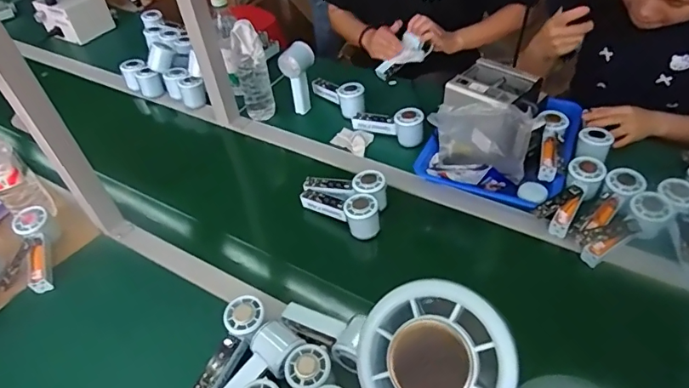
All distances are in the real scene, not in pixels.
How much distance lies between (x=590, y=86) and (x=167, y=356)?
3.388 ft

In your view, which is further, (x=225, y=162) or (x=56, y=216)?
(x=225, y=162)

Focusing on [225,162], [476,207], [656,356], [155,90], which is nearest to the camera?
[656,356]

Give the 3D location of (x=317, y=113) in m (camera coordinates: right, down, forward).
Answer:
(-0.058, -0.175, 1.045)

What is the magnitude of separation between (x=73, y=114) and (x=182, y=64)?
40.8cm

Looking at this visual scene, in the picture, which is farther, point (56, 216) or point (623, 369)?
point (56, 216)

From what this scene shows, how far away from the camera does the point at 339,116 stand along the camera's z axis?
1030mm

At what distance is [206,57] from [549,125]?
0.684 meters

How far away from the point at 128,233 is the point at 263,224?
47.8cm

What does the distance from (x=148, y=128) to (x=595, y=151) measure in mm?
1035

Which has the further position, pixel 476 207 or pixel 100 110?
pixel 100 110

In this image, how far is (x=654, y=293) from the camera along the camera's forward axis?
0.674 m

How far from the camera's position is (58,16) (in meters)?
1.299

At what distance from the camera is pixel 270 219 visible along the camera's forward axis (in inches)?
50.25

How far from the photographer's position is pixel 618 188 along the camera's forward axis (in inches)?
30.04

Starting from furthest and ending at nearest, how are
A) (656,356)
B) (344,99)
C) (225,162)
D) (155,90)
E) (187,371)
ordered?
(225,162), (155,90), (344,99), (187,371), (656,356)

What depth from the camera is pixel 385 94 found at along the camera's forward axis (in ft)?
3.672

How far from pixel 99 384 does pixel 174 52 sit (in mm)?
712

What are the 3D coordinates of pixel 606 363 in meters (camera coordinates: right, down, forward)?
(0.371, 0.240, 0.677)

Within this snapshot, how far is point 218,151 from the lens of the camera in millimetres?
1234

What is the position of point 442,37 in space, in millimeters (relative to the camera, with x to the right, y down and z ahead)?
(226, -359, 1100)

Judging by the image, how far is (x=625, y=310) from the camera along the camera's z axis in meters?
0.689

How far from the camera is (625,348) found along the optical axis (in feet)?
2.198
